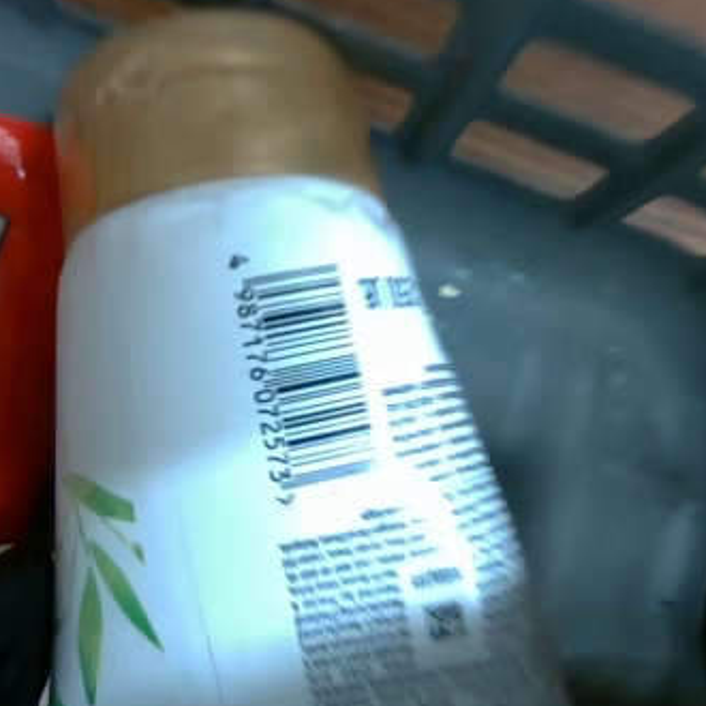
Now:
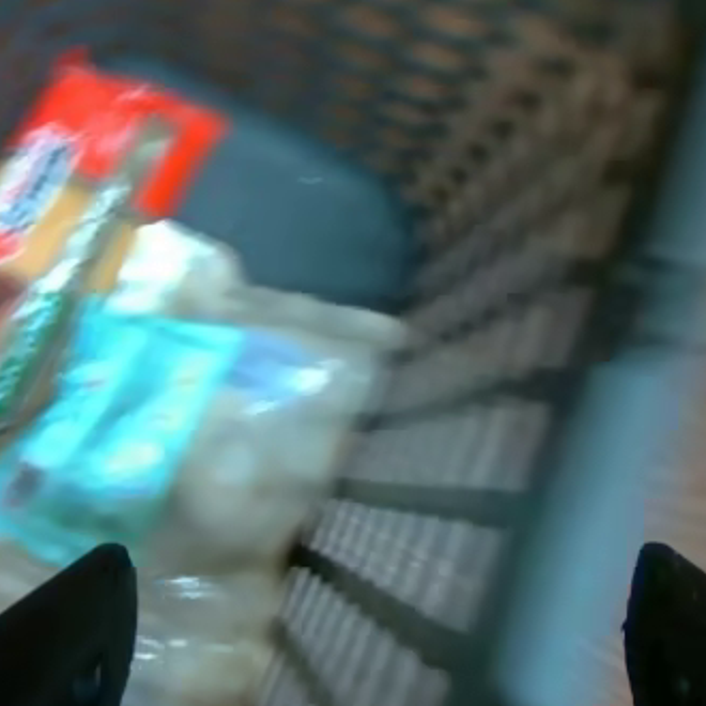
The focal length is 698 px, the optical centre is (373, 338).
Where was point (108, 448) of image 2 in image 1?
out of view
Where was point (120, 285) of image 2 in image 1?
out of view
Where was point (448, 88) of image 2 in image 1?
out of view
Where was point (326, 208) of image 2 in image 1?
[500, 370]
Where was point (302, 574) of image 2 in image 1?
out of view
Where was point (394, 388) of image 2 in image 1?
out of view
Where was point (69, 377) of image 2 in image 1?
out of view
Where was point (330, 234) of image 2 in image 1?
[522, 447]
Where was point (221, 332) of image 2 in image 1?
out of view
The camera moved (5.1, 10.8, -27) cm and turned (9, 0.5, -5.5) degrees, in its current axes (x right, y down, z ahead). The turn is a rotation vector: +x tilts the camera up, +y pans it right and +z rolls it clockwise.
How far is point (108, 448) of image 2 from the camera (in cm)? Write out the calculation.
Match in image 1: out of view, so can't triangulate
Depth ≈ 32.8 cm
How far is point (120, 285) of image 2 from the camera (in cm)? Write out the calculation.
Match in image 1: out of view, so can't triangulate
Depth ≈ 36.3 cm
